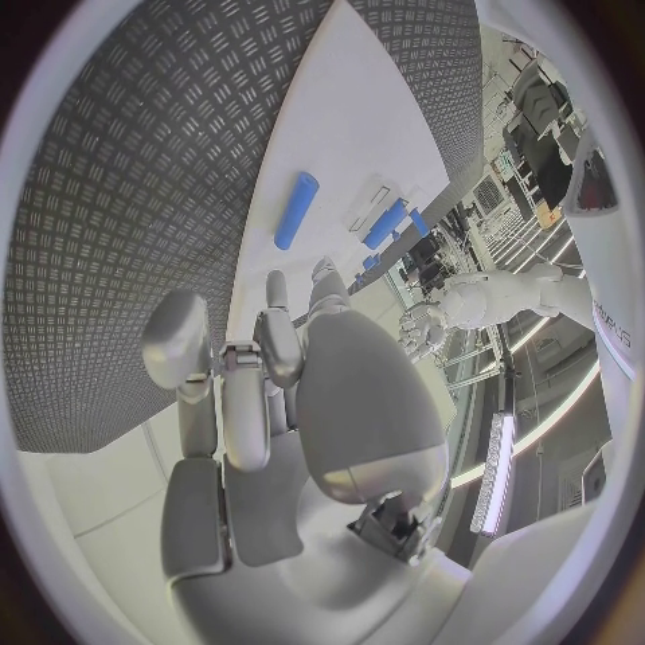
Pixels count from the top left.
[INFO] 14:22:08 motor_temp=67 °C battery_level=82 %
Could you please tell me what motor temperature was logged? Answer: 67 °C
What depth does the camera see the point seen at (x=364, y=121) at in mm? Reply in plain English. Answer: The point seen at (x=364, y=121) sits about 92mm away.
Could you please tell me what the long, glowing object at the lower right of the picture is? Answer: It looks like a bright white strip light.
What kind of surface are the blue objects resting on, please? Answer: A smooth white surface.
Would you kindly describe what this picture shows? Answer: A fisheye view shows a grey robotic hand near several blue cylindrical objects on a white surface, with a dark patterned area to the left and a cluttered room with another robotic hand to the right.
